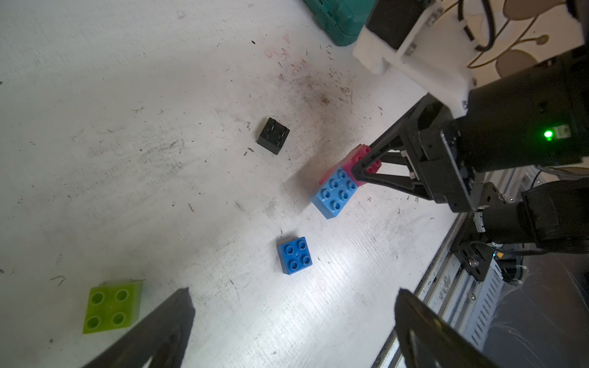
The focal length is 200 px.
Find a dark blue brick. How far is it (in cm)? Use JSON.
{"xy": [294, 254], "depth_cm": 23.4}
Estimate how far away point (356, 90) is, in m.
0.366
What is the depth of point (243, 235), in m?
0.236
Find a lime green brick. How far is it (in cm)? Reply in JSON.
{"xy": [111, 305], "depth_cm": 16.7}
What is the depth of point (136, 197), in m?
0.210
